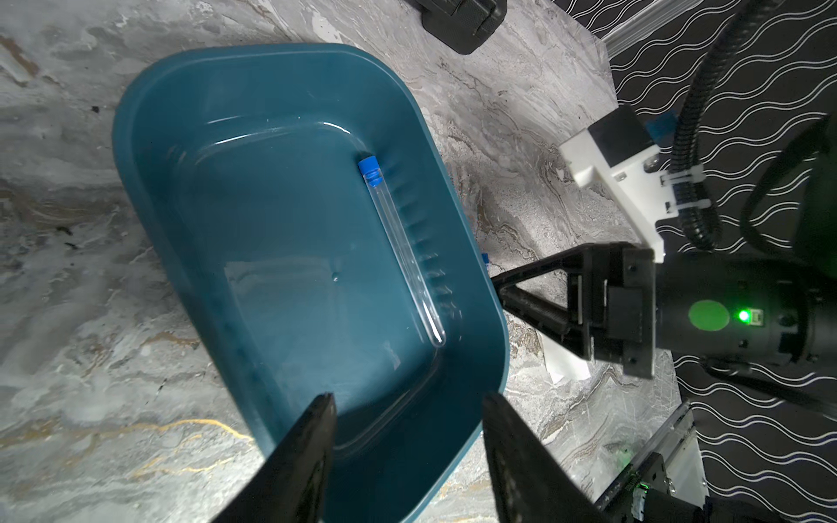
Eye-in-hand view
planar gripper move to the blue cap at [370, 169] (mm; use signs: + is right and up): [-33, 34]
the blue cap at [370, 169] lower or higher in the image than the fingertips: higher
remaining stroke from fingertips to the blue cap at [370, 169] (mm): 177
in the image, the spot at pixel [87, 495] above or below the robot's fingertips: below
